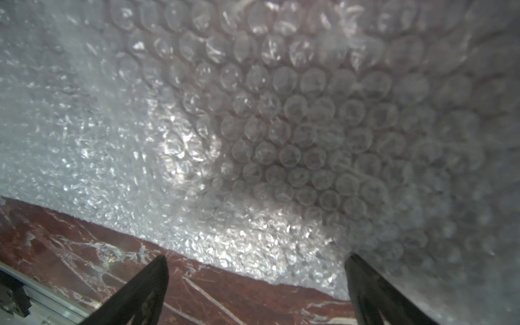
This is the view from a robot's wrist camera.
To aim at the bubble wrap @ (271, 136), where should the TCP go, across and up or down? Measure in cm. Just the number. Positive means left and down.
[-0.7, -6.0]

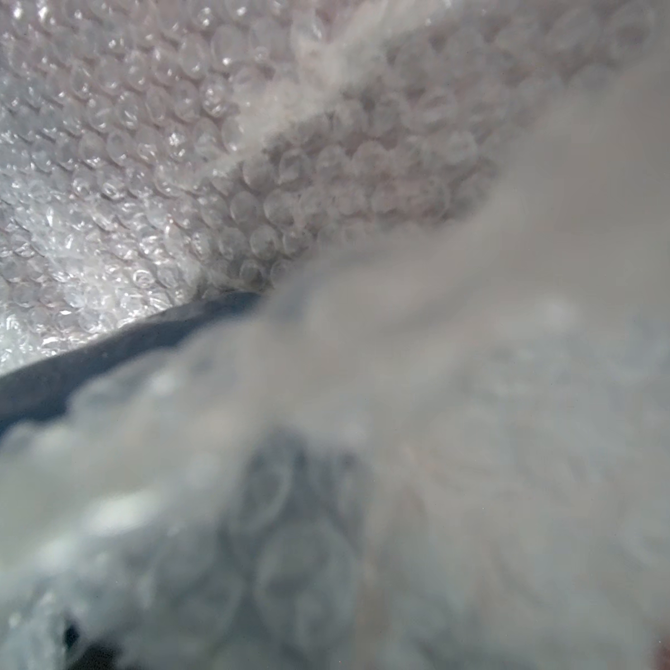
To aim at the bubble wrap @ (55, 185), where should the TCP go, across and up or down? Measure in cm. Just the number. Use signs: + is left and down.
[+8.9, -7.0]

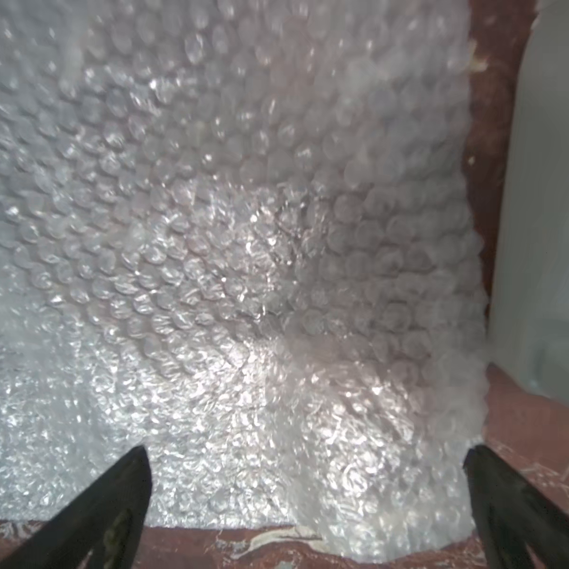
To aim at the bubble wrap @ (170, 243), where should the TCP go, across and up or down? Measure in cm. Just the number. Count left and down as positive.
[+6.0, -3.9]

